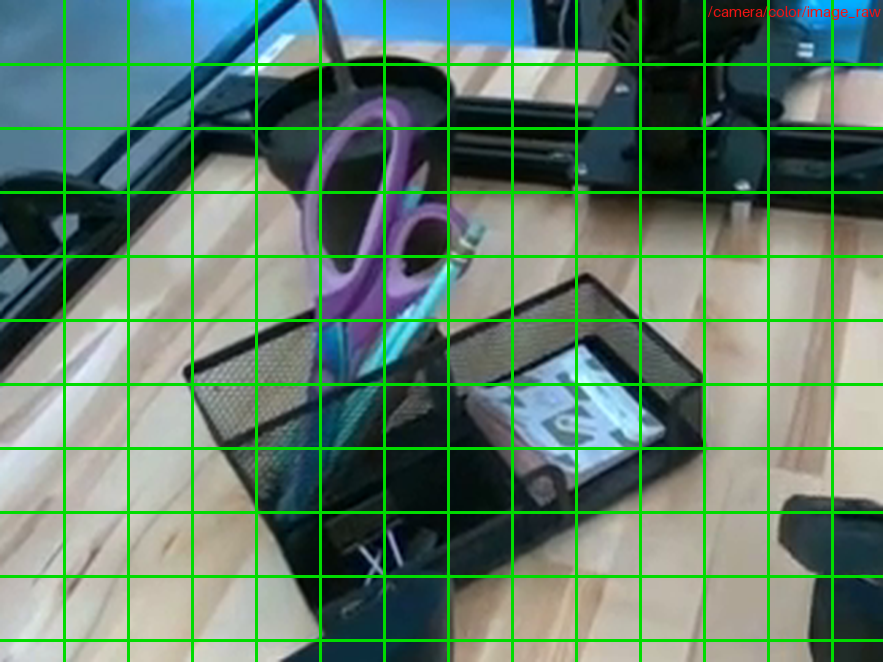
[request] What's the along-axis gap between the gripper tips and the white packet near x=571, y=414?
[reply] 0.335 m.
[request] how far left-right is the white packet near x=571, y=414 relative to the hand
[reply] 0.005 m to the left.
